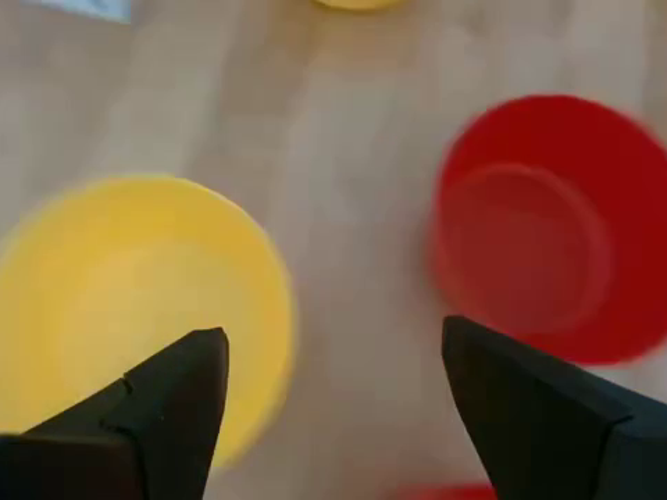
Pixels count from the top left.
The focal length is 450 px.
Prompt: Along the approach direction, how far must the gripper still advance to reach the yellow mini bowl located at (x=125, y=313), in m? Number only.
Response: 0.091

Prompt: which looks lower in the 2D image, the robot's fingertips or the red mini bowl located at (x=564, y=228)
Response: the robot's fingertips

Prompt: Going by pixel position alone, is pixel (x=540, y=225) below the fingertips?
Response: no

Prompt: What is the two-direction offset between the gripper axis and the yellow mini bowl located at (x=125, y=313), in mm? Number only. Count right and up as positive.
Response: [-87, -42]

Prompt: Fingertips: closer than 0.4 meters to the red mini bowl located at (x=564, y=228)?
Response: yes

